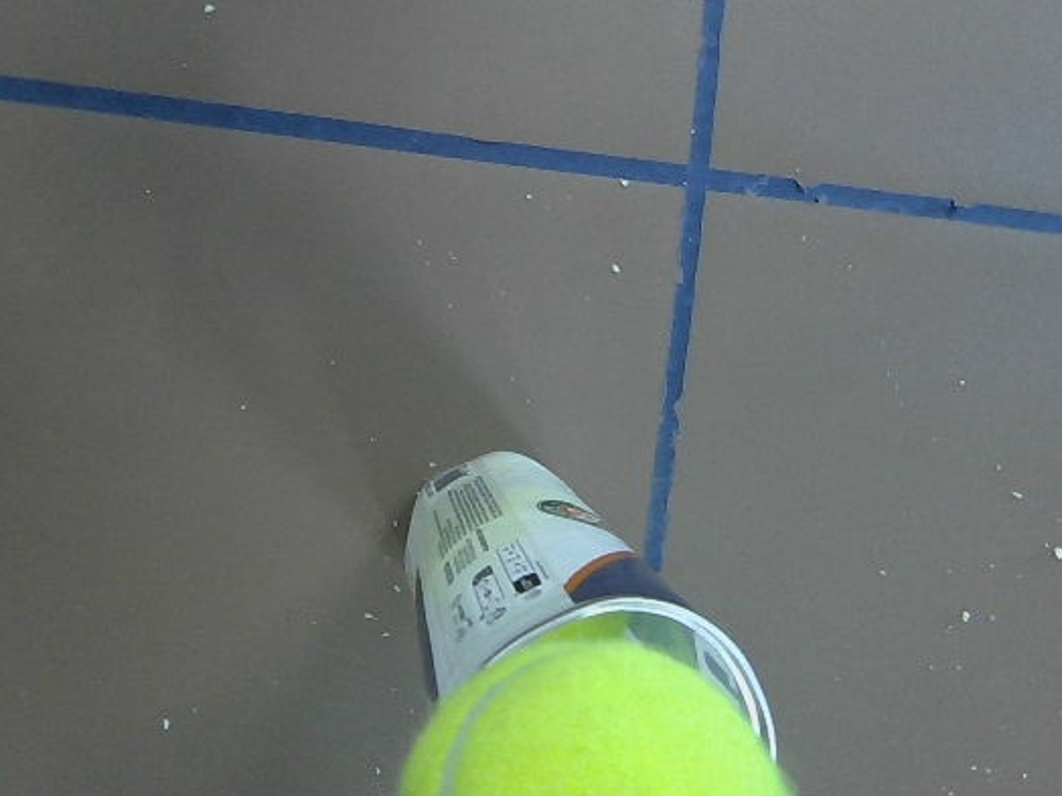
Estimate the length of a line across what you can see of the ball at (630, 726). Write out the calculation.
Real size ~ 6.4 cm
Opposite edges: (426, 726), (750, 726)
Size in the image = 750 - 426 = 324 px
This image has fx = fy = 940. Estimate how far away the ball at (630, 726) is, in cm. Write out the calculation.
Depth = focal length * real size / size in the image = 940 * 6.4 / 324 = 18.6 cm
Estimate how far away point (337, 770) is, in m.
0.41
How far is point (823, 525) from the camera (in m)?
0.44
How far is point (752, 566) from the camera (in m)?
0.44
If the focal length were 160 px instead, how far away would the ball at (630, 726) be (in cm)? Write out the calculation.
Depth = focal length * real size / size in the image = 160 * 6.4 / 324 = 3.2 cm
